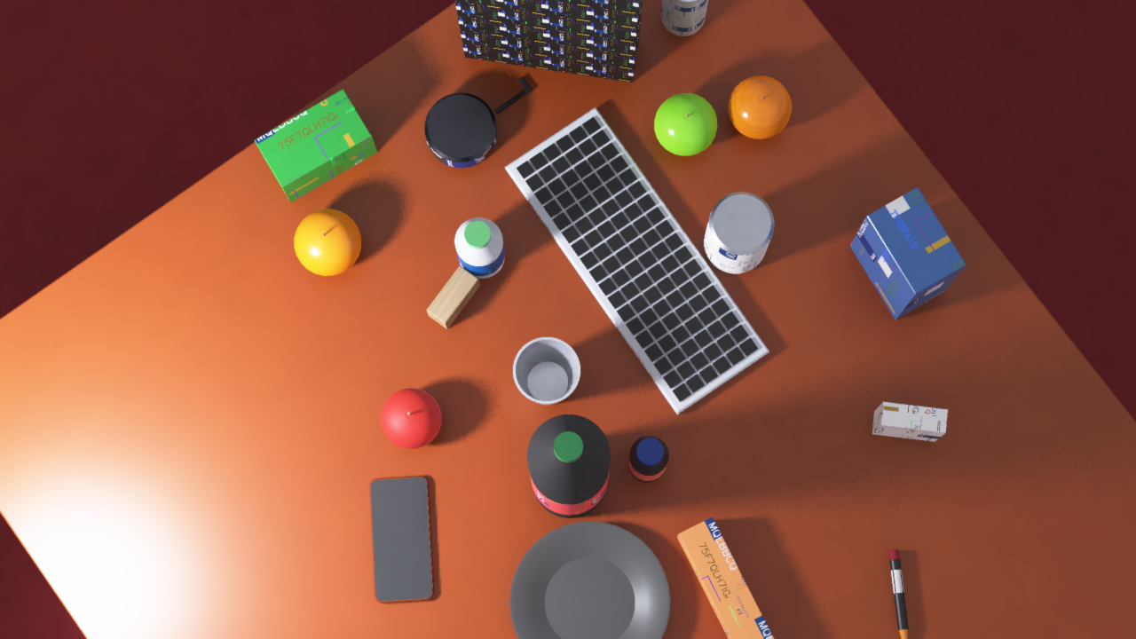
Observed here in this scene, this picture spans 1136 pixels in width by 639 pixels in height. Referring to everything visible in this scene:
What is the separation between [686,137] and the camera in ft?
8.253

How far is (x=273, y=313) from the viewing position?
2.543 meters

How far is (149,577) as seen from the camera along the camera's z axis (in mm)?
2487

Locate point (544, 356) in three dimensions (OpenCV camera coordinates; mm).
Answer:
(-27, 43, 2506)

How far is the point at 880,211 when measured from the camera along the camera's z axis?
2.402 metres

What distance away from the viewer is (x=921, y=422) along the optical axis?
7.990ft

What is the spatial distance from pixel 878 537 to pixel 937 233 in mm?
362

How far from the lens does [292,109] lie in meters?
3.469

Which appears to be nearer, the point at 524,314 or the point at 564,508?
the point at 564,508

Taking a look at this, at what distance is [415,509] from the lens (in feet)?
8.172

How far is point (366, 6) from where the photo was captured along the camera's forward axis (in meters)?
3.501

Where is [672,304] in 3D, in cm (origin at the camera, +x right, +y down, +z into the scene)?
(12.2, -1.7, 252.5)

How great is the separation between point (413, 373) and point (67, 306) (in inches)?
16.37

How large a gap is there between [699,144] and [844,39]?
40.70 inches

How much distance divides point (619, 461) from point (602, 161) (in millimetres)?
356

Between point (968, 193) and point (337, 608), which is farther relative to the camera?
point (968, 193)

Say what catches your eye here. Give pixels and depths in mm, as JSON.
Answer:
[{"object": "marker", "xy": [898, 593], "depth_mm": 2466}, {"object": "box", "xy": [910, 422], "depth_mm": 2435}]
